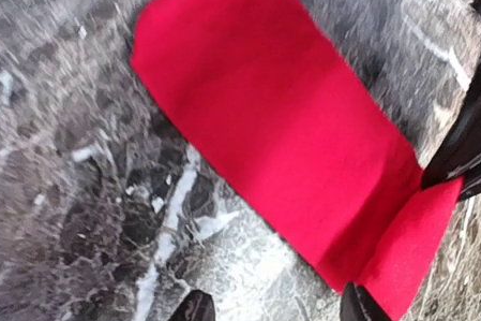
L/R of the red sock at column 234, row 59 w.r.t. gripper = left
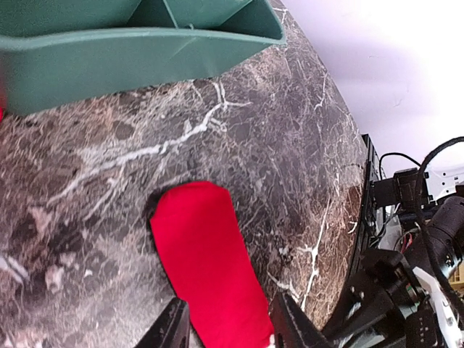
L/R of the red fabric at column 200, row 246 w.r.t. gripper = left
